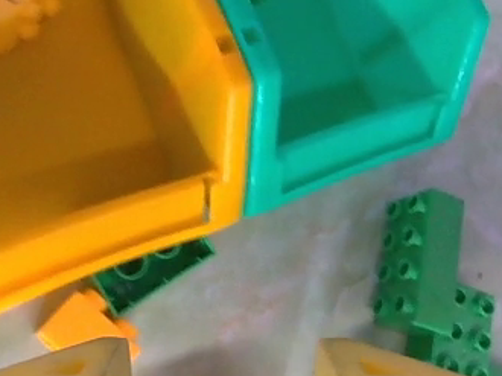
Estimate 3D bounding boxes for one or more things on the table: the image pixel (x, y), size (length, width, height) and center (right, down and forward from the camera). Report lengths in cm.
- green toy block: [417, 285], [6.4, 2.7, 3.2], [7.5, 3.5, 28.9] cm

